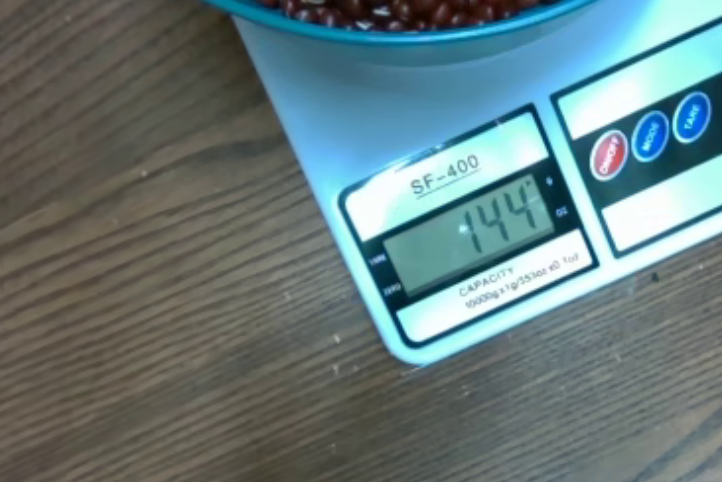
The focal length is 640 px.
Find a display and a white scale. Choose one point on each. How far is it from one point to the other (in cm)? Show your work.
Display: at (492, 224), depth ≈ 20.5 cm
White scale: at (521, 170), depth ≈ 20.3 cm
Difference across the image ≈ 1.9 cm
Depth difference = 20.5 − 20.3 = 0.2 cm
Straight-line distance = √(difference across the image² + depth difference²) = √(1.9² + 0.2²) = 1.9 cm
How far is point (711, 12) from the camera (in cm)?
19.8
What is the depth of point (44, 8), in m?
0.218
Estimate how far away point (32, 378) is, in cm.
22.5
